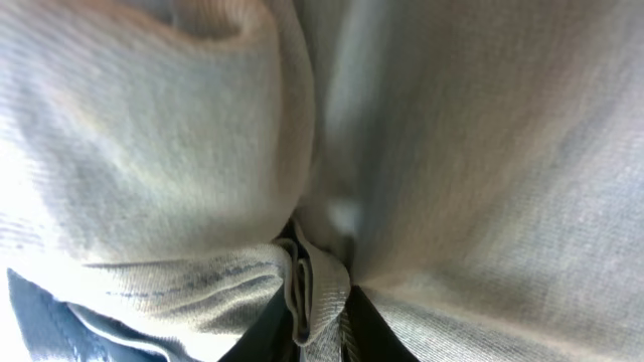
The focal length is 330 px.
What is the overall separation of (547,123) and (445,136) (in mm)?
23

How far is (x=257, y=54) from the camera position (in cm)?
7.4

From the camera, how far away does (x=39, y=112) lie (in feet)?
0.263

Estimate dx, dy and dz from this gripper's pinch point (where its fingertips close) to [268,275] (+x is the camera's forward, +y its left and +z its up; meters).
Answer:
(0.005, 0.015, 0.006)

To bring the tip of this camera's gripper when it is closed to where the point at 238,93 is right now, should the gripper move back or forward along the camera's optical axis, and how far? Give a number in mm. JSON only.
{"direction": "back", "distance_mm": 17}

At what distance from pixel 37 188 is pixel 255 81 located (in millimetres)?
66

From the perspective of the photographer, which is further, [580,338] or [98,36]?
[580,338]

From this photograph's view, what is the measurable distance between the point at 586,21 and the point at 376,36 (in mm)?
40

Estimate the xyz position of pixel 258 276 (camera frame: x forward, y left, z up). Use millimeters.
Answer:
(100, 19, -30)

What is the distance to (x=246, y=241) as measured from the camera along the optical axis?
98mm

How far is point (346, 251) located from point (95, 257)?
7.5 cm

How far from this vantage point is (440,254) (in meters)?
0.094

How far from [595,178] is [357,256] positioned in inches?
2.49

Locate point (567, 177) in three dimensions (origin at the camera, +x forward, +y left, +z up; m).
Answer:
(0.079, -0.061, 0.001)

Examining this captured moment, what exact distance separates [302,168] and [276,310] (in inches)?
1.48

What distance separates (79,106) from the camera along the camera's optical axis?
7.9 centimetres

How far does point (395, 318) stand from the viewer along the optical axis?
11.0cm

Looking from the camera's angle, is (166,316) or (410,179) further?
(166,316)

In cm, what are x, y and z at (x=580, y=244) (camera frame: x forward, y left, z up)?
(8.6, -7.0, -1.7)

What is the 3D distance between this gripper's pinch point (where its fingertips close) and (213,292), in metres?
0.034

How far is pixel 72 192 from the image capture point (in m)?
0.087

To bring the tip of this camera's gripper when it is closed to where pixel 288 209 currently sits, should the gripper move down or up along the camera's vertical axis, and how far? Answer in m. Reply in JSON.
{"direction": "up", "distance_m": 0.026}

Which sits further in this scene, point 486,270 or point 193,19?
point 486,270

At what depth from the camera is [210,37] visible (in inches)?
2.92

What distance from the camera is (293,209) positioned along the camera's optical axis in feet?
0.318
